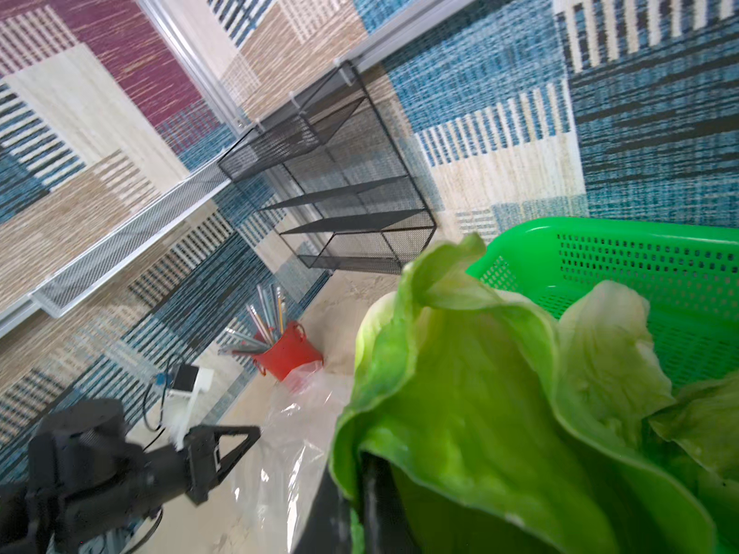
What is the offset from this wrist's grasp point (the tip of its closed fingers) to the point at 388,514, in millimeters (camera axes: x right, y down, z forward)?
(8, -3, -30)

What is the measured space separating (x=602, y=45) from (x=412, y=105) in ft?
0.765

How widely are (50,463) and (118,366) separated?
15.28 inches

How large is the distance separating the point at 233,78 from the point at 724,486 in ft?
2.779

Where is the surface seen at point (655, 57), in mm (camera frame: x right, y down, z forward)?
(274, -197, 309)

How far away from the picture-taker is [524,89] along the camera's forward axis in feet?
1.267

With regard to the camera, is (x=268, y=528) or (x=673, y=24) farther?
(x=268, y=528)

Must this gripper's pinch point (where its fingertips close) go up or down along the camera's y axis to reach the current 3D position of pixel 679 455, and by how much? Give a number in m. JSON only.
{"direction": "down", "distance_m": 0.070}

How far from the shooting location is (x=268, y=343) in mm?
586

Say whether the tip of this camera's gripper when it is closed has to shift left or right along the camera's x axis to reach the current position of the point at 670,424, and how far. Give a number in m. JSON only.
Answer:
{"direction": "right", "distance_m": 0.225}

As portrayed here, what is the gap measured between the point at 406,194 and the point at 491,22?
0.275 m

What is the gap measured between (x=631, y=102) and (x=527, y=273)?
22.0 centimetres

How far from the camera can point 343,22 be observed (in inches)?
17.28

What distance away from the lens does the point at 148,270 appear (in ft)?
2.074

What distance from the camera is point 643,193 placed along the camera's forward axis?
392 mm

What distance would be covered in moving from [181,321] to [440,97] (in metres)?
0.663

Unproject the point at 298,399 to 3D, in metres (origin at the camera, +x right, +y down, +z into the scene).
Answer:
(-0.135, 0.213, 0.577)

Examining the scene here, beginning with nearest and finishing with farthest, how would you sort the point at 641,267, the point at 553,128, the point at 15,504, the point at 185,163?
the point at 15,504 < the point at 641,267 < the point at 553,128 < the point at 185,163

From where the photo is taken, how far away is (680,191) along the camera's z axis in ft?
1.219

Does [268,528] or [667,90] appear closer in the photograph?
[667,90]

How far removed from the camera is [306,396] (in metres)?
0.568

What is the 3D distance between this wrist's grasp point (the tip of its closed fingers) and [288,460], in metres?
0.483

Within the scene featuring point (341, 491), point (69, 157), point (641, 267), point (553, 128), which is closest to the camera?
point (341, 491)

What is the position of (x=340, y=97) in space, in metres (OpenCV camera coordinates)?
(-0.048, -0.264, 0.488)

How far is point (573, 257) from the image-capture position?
431 millimetres

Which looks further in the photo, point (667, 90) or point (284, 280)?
point (284, 280)

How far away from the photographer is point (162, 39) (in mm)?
624
